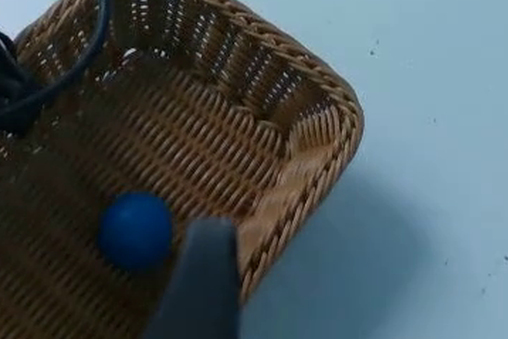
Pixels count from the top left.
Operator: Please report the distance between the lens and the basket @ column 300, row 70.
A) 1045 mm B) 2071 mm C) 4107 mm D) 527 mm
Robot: D
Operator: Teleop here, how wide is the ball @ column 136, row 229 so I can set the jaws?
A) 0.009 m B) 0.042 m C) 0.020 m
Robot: B
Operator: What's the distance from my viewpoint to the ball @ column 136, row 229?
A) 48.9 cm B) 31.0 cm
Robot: A
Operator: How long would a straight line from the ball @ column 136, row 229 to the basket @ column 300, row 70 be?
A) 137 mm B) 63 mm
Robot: A
